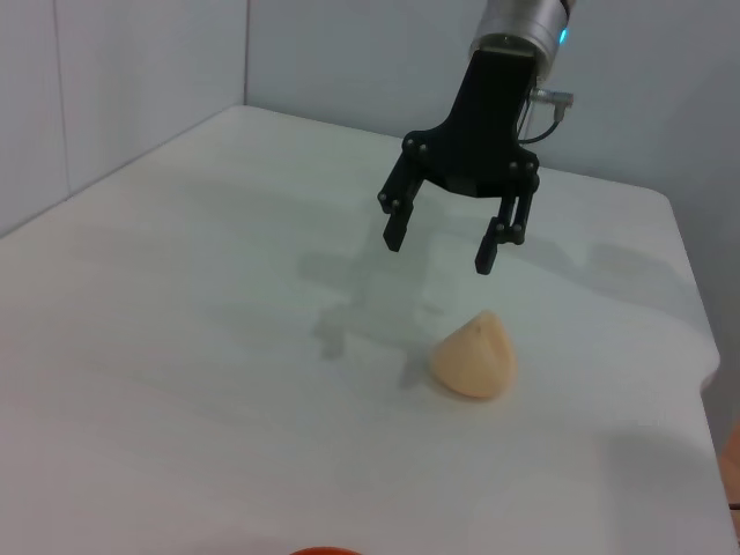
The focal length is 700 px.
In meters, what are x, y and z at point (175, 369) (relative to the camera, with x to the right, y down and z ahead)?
(-0.125, 0.059, 0.471)

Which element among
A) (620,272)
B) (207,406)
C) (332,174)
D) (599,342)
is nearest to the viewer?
(207,406)

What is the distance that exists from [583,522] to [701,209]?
2.076 ft

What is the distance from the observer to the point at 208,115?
0.898 metres

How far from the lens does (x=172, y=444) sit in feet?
1.352

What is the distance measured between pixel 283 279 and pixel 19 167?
0.235m

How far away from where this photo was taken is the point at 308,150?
2.841 ft

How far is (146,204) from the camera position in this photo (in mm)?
678

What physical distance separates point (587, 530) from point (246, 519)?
190 mm

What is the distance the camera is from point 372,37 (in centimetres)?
91.0

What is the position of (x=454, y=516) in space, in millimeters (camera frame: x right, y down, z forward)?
(52, 131, 394)

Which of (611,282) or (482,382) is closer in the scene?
(482,382)

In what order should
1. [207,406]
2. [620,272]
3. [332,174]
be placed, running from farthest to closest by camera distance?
[332,174] → [620,272] → [207,406]

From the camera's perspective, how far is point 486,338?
47.8 cm

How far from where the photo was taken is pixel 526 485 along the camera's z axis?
16.65 inches

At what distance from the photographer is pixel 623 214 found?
82.3 cm

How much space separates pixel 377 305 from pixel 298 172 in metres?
0.282

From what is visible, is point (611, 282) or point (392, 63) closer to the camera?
point (611, 282)

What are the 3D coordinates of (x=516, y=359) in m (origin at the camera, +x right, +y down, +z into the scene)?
(0.117, 0.060, 0.537)

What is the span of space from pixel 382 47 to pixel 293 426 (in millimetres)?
619

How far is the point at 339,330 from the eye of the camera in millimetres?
537

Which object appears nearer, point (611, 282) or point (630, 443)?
point (630, 443)

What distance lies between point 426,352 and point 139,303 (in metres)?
0.218
